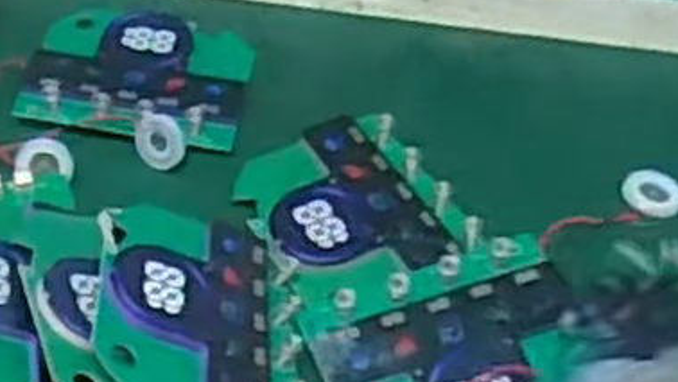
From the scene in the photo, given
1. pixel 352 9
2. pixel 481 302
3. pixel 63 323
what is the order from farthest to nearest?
1. pixel 352 9
2. pixel 481 302
3. pixel 63 323

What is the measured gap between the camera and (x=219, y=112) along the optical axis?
1.550 feet

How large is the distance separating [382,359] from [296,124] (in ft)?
0.364

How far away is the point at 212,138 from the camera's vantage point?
0.468m

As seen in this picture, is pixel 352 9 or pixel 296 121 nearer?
pixel 296 121

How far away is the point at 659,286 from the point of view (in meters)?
0.383

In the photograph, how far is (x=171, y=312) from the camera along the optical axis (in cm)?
38.4

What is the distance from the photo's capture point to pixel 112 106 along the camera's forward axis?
46.7 centimetres

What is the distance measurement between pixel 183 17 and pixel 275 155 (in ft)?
0.271

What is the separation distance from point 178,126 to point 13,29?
0.094 m

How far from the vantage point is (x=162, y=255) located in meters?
0.402

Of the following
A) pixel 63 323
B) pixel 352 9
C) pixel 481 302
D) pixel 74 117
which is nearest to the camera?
pixel 63 323

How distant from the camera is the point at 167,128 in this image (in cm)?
45.6

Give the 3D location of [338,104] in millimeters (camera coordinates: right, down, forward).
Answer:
(-1, -32, 485)

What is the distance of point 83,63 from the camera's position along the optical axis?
0.478 meters

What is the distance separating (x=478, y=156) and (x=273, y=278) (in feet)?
0.319

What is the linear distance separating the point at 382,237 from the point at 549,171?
0.073 meters

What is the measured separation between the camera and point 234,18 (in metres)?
0.513

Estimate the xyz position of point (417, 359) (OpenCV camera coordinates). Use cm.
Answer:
(2.3, 5.2, 40.2)

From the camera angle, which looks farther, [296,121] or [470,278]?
[296,121]

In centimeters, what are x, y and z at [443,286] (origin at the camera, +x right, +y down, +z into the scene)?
(3.3, 3.0, 41.6)

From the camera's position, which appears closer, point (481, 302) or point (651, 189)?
point (481, 302)

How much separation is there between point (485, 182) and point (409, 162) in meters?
0.028
